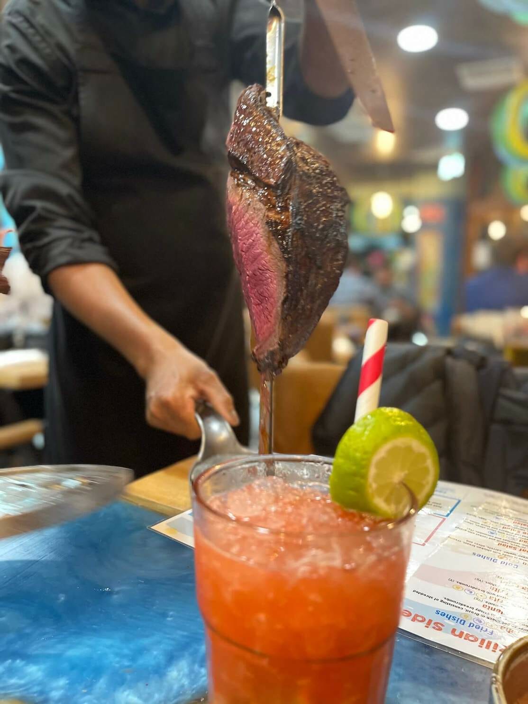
To fit around the lime peel at pixel (384, 463), the fingers should spread 1.8in.
The camera sees the red and white striped straw at pixel (371, 367) at a depth of 14.6in.
The vector from the red and white striped straw at pixel (371, 367) to the lime peel at pixel (384, 463) has a length of 2.3in.
